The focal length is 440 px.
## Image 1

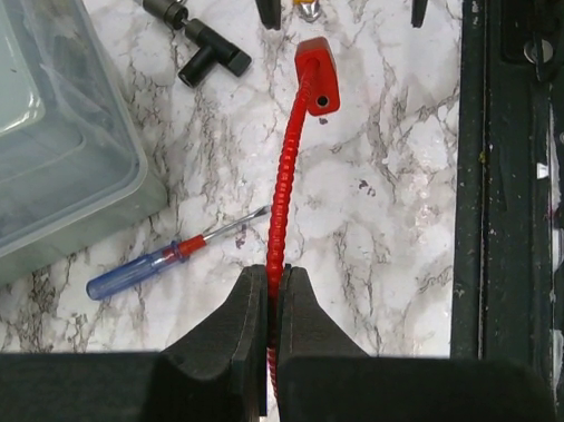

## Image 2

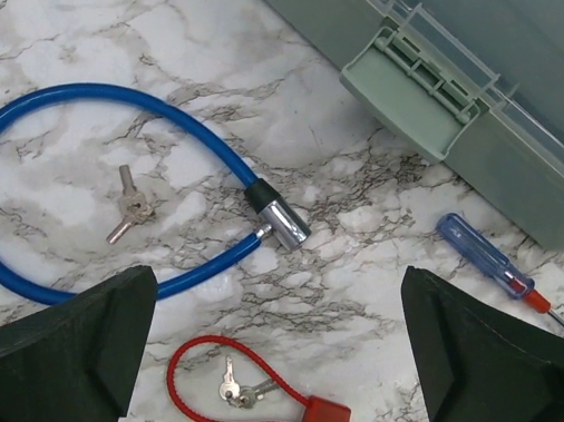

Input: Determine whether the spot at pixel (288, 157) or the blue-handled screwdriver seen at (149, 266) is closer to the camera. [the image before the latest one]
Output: It looks like the spot at pixel (288, 157) is nearer.
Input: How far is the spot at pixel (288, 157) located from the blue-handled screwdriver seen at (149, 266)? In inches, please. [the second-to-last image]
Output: I'd say 12.3 inches.
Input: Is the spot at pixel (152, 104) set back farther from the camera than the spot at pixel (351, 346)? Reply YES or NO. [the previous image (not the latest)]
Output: YES.
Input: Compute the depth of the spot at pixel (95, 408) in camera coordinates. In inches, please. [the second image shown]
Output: Maybe 4.2 inches.
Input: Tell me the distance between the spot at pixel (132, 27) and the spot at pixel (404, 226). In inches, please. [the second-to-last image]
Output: The distance is about 14.5 inches.
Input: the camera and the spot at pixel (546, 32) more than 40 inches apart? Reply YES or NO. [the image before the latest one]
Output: NO.
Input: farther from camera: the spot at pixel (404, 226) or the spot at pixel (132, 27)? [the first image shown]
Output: The more distant is the spot at pixel (132, 27).
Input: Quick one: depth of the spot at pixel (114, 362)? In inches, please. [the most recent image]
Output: 4.6 inches or so.
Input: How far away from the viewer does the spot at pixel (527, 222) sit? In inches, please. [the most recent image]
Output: Maybe 14.5 inches.
